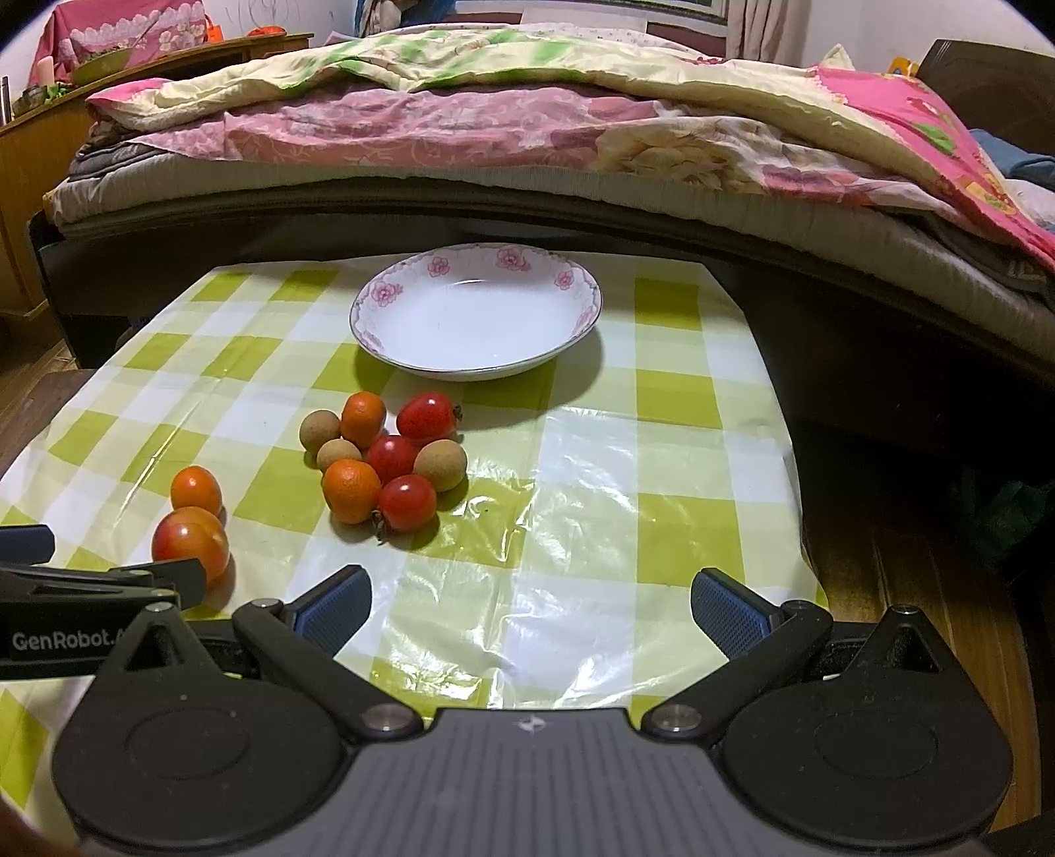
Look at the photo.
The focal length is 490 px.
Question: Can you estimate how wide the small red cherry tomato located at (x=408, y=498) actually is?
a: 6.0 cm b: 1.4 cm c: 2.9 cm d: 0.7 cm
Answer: c

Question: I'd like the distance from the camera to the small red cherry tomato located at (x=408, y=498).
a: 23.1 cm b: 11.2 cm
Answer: a

